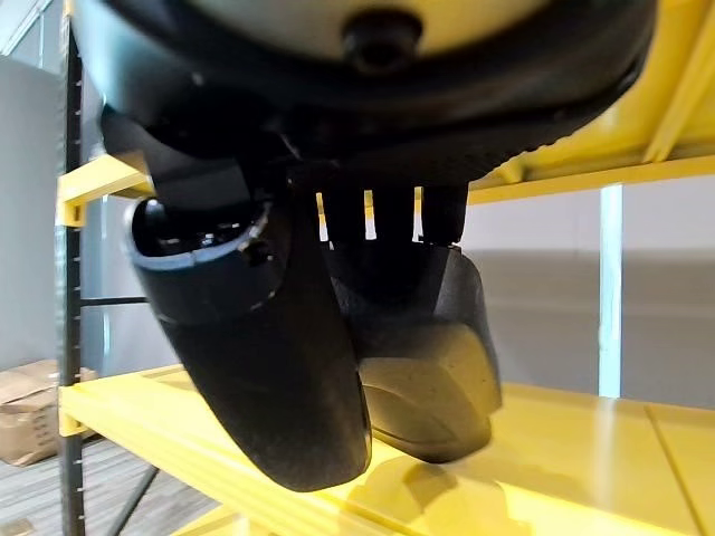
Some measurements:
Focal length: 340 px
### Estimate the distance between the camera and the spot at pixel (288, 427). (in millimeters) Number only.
77

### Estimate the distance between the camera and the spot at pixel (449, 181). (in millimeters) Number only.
79

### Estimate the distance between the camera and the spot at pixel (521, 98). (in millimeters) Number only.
48

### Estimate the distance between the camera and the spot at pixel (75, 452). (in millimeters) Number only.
651

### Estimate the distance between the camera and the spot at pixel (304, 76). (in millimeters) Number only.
44

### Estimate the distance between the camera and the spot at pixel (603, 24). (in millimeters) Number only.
47

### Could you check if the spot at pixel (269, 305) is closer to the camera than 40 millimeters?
nope

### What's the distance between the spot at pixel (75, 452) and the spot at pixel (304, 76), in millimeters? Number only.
885

